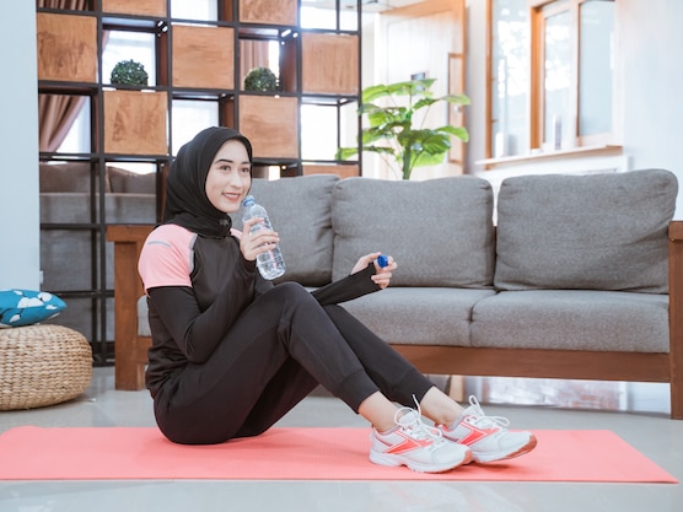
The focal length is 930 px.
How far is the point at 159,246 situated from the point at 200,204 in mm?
157

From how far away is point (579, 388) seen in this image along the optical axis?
3.79 meters

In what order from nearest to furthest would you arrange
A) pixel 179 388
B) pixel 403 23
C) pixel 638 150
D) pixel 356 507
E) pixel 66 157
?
1. pixel 356 507
2. pixel 179 388
3. pixel 66 157
4. pixel 638 150
5. pixel 403 23

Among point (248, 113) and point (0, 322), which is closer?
point (0, 322)

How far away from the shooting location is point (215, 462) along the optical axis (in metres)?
2.28

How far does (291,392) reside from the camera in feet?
7.81

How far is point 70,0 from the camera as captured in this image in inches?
224

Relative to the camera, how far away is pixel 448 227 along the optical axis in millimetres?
3694

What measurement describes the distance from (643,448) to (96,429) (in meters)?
1.59

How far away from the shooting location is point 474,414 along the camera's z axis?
7.21 ft

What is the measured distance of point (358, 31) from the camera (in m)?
4.65

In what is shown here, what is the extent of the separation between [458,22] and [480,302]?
4.95 meters

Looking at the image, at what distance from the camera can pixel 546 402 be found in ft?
11.1

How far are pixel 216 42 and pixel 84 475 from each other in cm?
268

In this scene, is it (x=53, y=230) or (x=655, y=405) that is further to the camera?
(x=53, y=230)

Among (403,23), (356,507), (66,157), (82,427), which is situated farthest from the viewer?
(403,23)

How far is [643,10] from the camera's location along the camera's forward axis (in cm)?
567

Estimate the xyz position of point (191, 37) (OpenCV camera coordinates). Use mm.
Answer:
(-704, -1023, 4339)

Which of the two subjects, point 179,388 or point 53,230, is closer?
point 179,388

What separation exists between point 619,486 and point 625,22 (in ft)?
14.4

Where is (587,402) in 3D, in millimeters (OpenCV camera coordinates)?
(904, 536, 3429)

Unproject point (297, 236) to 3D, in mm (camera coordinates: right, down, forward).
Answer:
(-179, -81, 3820)

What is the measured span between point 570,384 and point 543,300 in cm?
84
